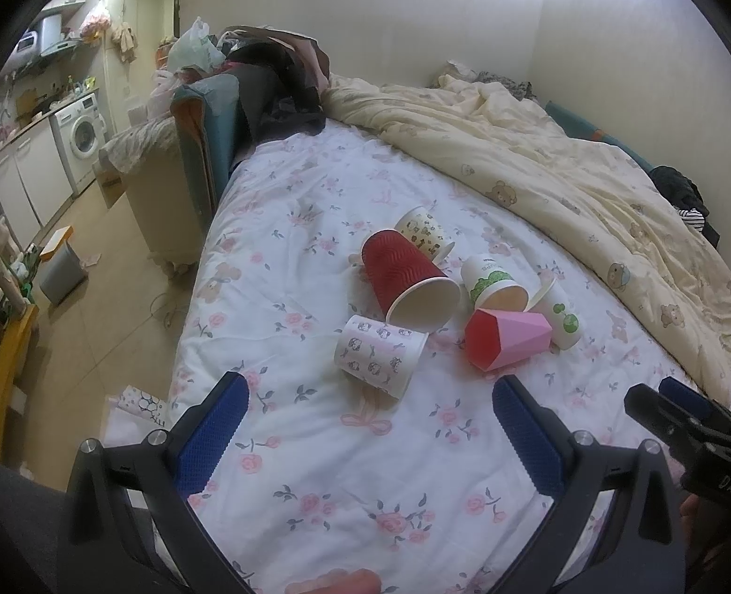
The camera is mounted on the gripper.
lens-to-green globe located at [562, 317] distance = 12.0 in.
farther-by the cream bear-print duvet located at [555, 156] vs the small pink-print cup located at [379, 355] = 18.5 in.
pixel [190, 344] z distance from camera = 10.3 in.
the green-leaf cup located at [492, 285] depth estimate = 12.2 in.
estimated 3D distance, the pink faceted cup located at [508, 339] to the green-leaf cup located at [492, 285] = 2.8 in.
